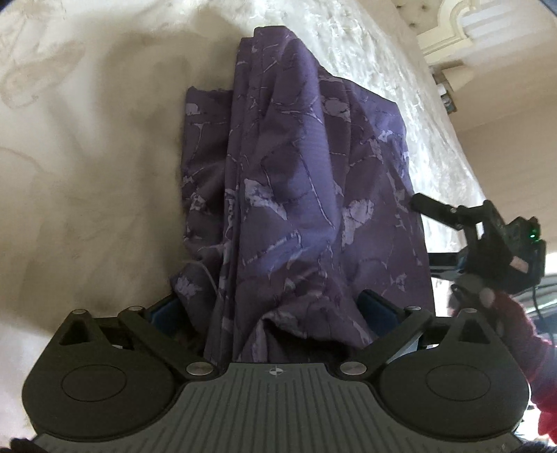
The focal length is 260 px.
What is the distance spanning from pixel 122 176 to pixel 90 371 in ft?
0.336

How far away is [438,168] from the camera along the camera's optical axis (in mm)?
549

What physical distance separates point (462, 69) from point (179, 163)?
2268mm

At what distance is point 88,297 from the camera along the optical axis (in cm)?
10.1

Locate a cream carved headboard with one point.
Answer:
(442, 36)

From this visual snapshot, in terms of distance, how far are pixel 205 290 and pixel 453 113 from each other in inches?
96.10

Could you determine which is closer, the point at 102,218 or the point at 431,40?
the point at 102,218

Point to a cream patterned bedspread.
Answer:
(87,156)

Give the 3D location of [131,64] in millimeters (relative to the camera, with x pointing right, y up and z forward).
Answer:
(-94, 107, 118)

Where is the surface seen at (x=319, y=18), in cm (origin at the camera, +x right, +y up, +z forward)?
(6.7, 37.1, 32.9)

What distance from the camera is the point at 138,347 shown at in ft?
0.238

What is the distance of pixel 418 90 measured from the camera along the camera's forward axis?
717 millimetres

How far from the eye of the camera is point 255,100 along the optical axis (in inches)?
5.53

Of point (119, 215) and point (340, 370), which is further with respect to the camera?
point (119, 215)

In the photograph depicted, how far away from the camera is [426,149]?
1.729 feet

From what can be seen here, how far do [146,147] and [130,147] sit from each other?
0.034 feet

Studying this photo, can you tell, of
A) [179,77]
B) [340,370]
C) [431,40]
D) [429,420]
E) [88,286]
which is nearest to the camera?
[429,420]

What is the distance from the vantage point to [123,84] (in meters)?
0.114

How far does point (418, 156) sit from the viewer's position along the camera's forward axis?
0.472 metres
